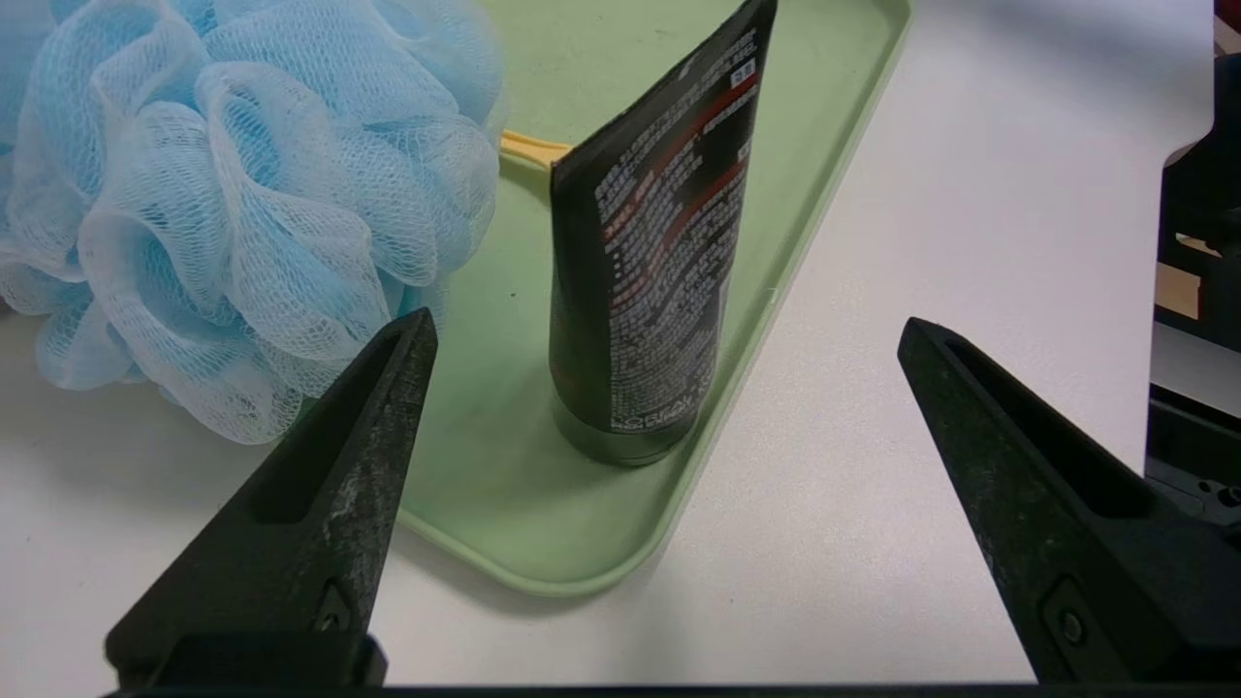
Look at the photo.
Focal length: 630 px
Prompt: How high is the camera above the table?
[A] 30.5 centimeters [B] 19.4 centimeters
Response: B

